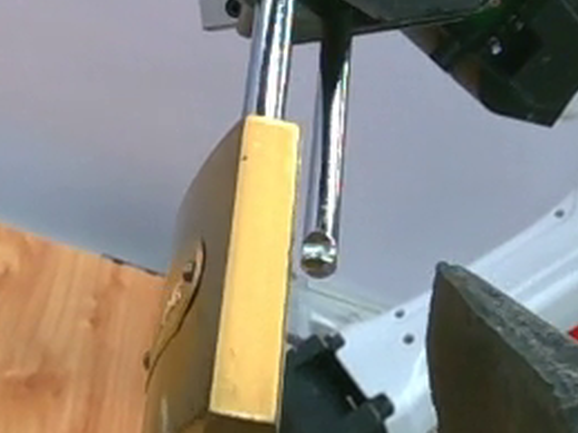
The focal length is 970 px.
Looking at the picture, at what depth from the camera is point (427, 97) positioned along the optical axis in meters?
0.779

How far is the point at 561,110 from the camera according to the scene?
1.324 feet

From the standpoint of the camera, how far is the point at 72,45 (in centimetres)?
74.6

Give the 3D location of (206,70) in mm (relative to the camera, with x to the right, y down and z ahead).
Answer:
(-67, -117, 761)

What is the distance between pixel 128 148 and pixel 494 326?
0.699 m

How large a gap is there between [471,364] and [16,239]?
0.659m

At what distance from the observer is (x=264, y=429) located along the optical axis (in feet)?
0.404

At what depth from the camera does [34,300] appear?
0.698 m

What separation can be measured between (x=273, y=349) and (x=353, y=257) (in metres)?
0.739

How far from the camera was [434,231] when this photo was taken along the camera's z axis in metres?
0.848

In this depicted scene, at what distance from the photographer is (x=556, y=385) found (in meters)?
0.101

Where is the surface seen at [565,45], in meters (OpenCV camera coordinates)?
(0.104, -0.065, 0.372)

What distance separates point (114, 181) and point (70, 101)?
8.2 centimetres

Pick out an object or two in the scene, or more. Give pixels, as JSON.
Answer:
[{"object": "shackle", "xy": [273, 3]}]

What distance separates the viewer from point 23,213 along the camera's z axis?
82.7cm
